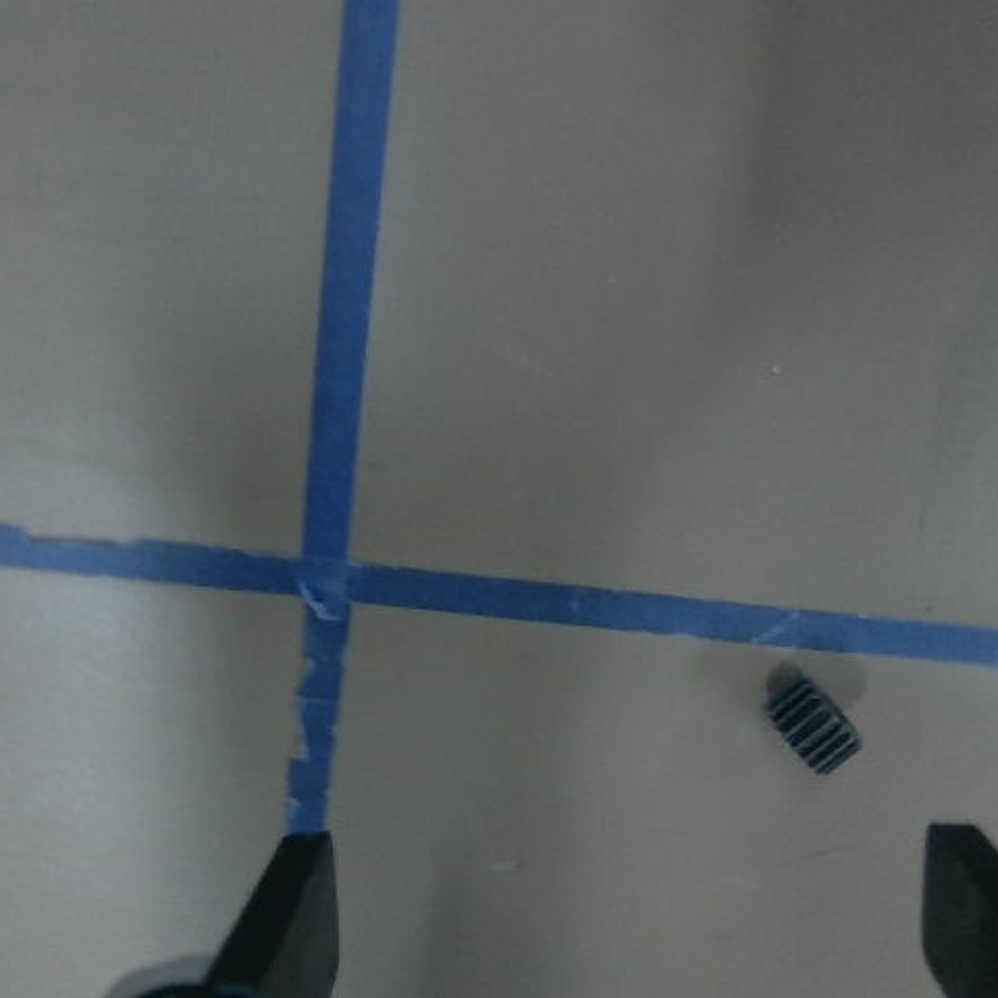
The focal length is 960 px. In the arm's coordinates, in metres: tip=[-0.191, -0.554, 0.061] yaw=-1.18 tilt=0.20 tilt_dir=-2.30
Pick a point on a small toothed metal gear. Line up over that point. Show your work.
Small toothed metal gear: pixel (807, 718)
Where the gripper would land: (577, 665)
Gap right in the picture ≈ 0.055 m
Gap up in the picture ≈ -0.014 m
Picture right, in the arm's axes = (cos(yaw), sin(yaw)) = (cos(-1.18), sin(-1.18)) = (0.381, -0.925)
Picture up, in the arm's axes = (-sin(yaw), cos(yaw)) = (0.925, 0.381)
Move = gap right * picture right + gap up * picture up = 0.055 * (0.381, -0.925) + (-0.014) * (0.925, 0.381) = (0.008, -0.056) m
Target = tip + move = (-0.191, -0.554) + (0.008, -0.056) = (-0.183, -0.610) m
Distance to move = sqrt(0.008^2 + (-0.056)^2) = 0.057 m
Lined up to begin with (within 0.02 m)? 0.057 >= 0.02, so no
